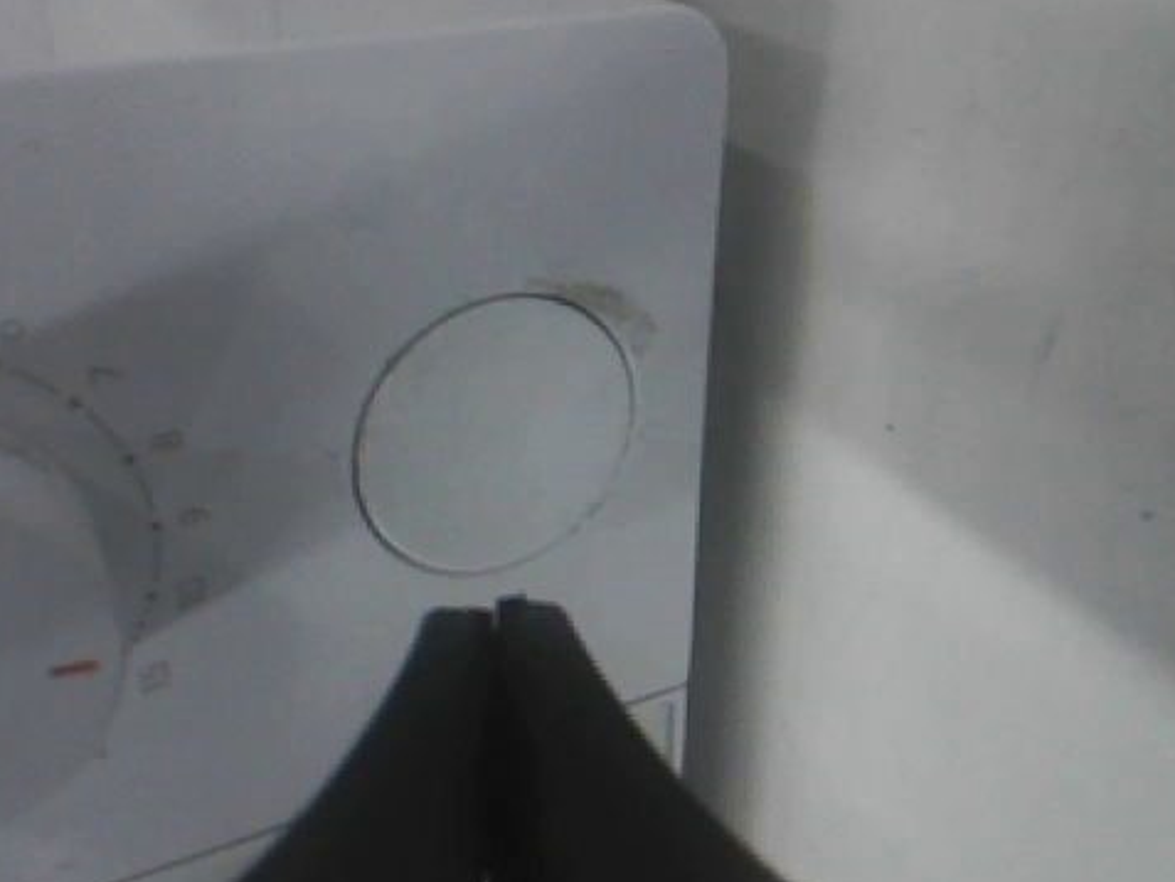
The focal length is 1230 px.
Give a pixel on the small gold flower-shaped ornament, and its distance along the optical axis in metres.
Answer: No small gold flower-shaped ornament in view
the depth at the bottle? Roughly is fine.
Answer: Not found
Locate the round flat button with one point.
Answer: (493, 432)
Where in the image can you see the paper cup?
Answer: Paper cup not found
